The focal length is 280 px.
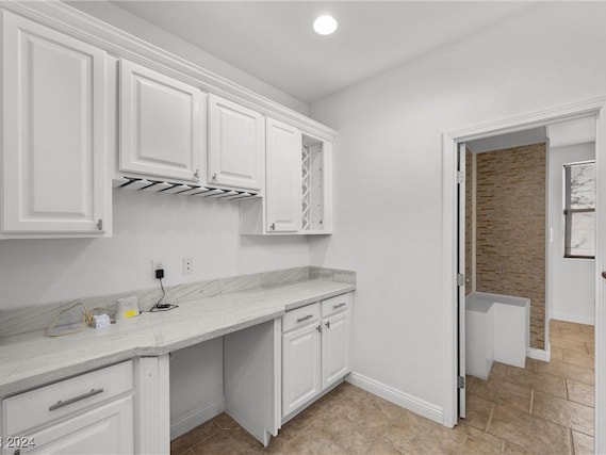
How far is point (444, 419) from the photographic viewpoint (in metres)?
2.02

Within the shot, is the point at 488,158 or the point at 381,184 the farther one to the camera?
the point at 488,158

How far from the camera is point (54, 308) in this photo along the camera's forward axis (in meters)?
1.54

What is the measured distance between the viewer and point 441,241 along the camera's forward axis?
81.4 inches

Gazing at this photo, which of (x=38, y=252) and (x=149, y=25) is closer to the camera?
(x=38, y=252)

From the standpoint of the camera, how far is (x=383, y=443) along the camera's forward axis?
6.14 ft

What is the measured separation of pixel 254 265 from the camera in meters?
2.49

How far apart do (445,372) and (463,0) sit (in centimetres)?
248

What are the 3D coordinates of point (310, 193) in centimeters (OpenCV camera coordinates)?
(8, -34, 280)

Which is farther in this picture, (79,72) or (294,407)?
(294,407)

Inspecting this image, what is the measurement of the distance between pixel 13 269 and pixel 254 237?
145 cm

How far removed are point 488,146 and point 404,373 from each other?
2510 mm

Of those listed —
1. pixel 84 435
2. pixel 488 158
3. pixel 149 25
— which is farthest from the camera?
pixel 488 158

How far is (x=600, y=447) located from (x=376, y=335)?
1406 millimetres

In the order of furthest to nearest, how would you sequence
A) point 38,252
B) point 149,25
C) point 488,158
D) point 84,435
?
1. point 488,158
2. point 149,25
3. point 38,252
4. point 84,435

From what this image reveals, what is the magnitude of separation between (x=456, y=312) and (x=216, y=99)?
2.29m

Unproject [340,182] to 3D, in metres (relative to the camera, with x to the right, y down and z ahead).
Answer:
(0.37, -0.44, 2.74)

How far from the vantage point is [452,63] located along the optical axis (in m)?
2.03

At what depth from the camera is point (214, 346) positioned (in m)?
2.22

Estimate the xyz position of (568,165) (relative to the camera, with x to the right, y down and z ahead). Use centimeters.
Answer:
(408, -95, 413)

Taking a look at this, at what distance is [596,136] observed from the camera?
4.96 ft

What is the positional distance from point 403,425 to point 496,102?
2.38m

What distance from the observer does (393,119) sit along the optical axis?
2.36 meters
